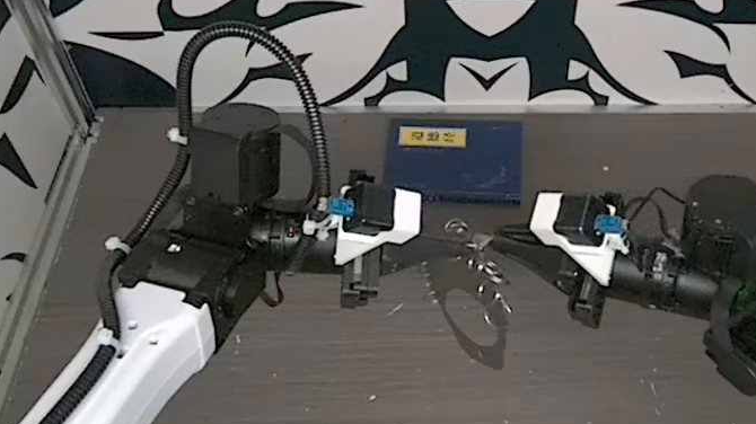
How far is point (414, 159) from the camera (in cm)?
116.8
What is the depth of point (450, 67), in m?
1.22
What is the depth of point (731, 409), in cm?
94.9
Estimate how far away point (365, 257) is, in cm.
64.2
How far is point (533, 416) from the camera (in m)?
0.94
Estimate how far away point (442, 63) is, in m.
1.22
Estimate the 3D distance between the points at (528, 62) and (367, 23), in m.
0.24
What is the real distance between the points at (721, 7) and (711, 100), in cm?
15.9
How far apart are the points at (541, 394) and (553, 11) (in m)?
0.51
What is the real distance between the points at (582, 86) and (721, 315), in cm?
67.2
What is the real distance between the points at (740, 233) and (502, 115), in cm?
66.5
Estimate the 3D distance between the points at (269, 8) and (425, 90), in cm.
25.4
